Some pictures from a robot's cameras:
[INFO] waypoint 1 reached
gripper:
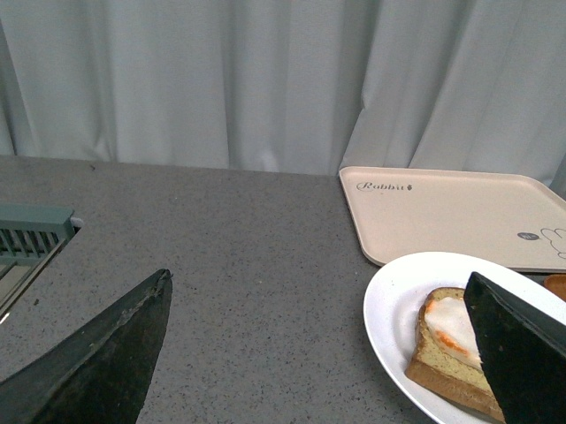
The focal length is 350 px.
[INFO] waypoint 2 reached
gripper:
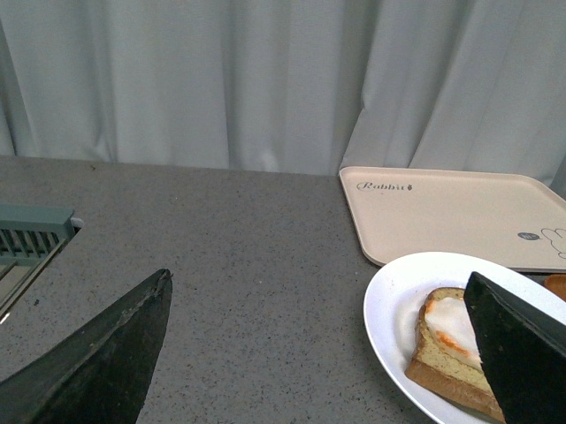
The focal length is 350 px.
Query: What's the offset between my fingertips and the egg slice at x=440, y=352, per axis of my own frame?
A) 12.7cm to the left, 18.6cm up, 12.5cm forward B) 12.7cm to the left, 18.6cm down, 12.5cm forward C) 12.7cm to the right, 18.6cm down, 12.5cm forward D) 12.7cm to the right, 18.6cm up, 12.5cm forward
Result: C
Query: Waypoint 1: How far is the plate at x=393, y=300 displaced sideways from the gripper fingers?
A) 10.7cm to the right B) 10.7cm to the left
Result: A
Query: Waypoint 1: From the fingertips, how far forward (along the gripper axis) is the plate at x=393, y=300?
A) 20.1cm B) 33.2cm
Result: A
